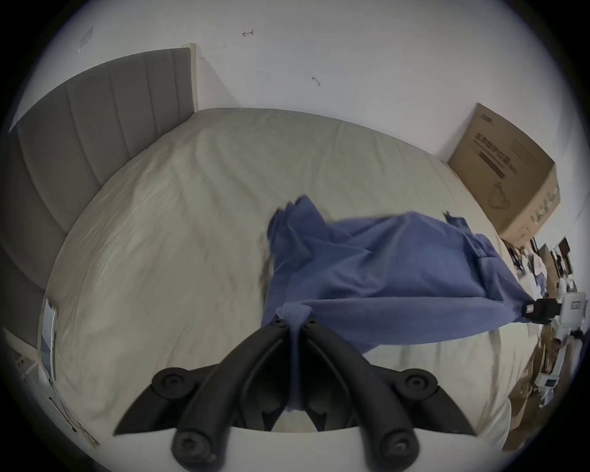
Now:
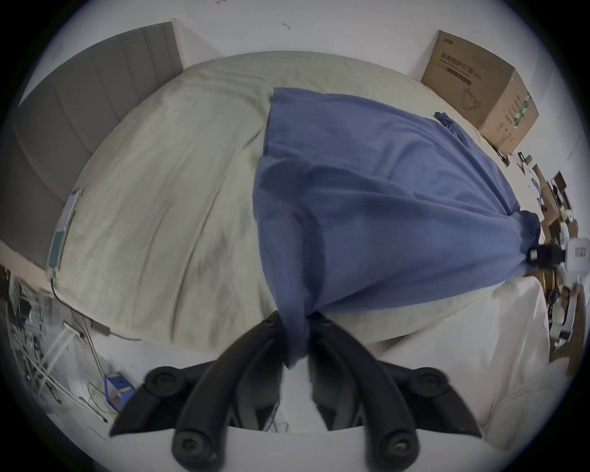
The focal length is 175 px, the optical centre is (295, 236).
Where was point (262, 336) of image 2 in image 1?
on the gripper
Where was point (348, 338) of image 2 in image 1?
on the gripper
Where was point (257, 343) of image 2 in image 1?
on the gripper
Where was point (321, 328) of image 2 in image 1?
on the gripper
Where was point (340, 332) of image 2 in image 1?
on the gripper
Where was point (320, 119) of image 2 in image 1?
hidden
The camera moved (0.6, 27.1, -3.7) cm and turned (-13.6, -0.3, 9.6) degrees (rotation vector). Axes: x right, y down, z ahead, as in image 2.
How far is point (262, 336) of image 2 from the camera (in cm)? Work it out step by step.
Match in image 1: it moves with the camera, so can't triangulate
Depth by eye ~ 7.5 cm
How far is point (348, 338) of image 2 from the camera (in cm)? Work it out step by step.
Match in image 1: it moves with the camera, so can't triangulate
Depth by eye ~ 7.0 cm
